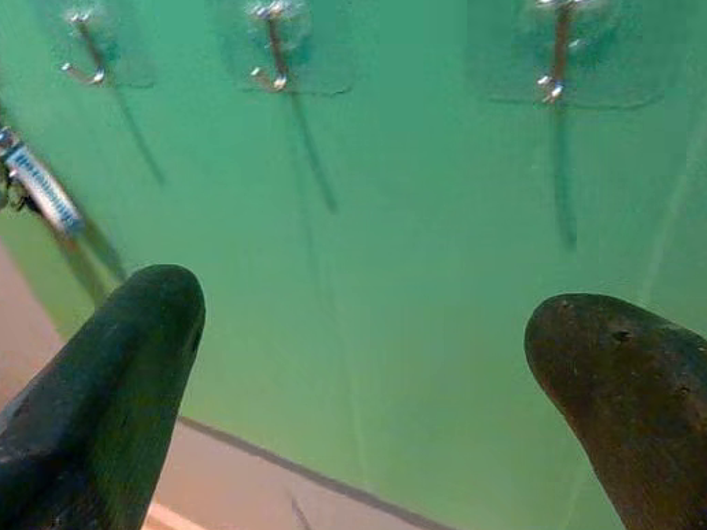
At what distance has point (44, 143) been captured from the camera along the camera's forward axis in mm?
273

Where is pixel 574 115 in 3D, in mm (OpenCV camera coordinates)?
(61, -41, 155)

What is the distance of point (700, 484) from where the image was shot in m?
0.064

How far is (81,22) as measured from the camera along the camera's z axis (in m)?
0.210

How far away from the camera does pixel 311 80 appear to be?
0.183 m

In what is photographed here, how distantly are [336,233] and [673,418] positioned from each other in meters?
0.165

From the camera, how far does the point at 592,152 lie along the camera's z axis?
0.522 feet

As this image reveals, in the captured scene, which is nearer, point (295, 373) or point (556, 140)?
point (556, 140)

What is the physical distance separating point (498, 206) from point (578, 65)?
0.051m

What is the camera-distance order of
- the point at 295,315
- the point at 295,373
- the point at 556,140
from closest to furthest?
the point at 556,140, the point at 295,315, the point at 295,373

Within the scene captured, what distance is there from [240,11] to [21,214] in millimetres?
239

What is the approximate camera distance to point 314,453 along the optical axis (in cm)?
37.2

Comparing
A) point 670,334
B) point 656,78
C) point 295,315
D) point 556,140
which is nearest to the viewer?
point 670,334

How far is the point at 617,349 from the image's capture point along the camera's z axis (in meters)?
0.080

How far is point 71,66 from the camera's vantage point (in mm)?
228

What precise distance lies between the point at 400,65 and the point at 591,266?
3.50 inches

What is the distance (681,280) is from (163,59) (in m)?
0.192

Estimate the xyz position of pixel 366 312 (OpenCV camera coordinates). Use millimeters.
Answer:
(5, 22, 247)

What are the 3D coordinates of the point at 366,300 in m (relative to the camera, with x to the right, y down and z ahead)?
(0.005, 0.016, 0.241)

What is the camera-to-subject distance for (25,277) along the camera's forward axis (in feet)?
1.315

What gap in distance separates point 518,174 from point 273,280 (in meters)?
0.131

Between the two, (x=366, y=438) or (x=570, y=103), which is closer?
(x=570, y=103)

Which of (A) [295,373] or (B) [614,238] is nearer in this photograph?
(B) [614,238]
